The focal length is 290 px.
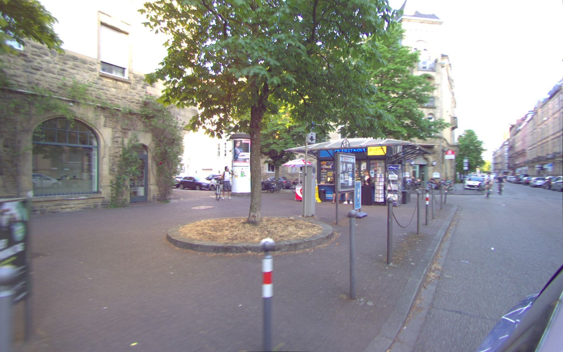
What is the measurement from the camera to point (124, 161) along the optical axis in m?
12.4

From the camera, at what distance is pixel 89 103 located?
11360mm

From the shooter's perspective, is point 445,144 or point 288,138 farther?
point 445,144

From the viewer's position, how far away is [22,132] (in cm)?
971

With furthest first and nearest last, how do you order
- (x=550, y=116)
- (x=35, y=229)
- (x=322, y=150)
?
(x=550, y=116) > (x=322, y=150) > (x=35, y=229)

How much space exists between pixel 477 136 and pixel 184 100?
6906 cm

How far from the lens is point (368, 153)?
13.7 m

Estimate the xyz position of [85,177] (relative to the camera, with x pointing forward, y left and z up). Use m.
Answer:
(15.99, 10.55, -0.24)

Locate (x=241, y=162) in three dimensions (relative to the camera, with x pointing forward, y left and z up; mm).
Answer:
(19374, 2423, 660)

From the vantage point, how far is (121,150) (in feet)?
41.1

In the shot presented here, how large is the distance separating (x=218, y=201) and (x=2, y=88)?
28.6ft

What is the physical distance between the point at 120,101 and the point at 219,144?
3346 centimetres

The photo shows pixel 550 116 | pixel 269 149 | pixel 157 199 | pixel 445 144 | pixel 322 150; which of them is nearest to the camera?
pixel 157 199

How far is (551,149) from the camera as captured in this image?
172 feet

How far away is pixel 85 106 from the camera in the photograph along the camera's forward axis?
425 inches

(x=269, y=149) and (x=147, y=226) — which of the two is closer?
(x=147, y=226)

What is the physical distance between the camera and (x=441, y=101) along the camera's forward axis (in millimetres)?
30557

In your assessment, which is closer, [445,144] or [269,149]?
[269,149]

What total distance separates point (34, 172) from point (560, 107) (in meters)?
73.6

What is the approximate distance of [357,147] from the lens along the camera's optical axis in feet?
46.3

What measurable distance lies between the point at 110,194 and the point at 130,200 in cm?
102

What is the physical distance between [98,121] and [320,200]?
10.4m

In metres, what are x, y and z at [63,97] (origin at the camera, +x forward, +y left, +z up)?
(10.65, 7.83, 2.66)
